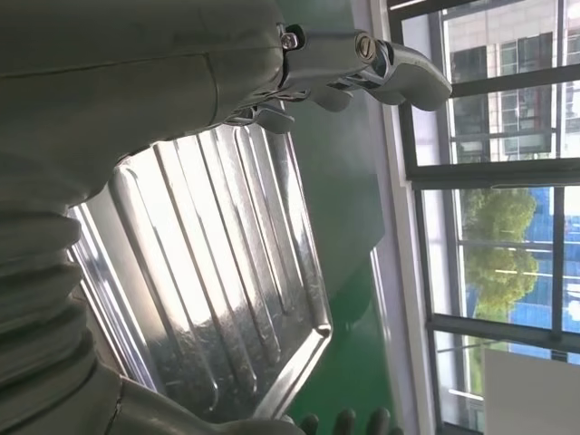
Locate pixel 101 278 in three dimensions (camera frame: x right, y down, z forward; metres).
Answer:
(-0.102, 0.033, 0.210)

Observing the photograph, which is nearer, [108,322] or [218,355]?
[108,322]

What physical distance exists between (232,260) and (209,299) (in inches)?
1.37

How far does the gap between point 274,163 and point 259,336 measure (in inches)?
5.90

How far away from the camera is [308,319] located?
1.306ft

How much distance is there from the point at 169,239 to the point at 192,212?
25 mm

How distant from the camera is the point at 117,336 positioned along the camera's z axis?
21.8 centimetres

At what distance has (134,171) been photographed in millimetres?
225

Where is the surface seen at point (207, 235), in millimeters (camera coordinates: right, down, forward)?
(-59, 12, 278)

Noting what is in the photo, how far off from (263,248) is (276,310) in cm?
6.2

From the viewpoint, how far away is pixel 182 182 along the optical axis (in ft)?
0.840

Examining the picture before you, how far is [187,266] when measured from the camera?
0.263m

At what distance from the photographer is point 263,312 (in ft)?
1.109

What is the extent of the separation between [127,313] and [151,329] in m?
0.022

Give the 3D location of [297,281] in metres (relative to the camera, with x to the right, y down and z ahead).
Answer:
(0.008, 0.062, 0.381)

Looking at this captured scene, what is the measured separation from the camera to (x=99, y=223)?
0.684 feet

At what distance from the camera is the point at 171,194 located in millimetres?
249

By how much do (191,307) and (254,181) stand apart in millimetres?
111

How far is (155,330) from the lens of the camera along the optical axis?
0.244 meters
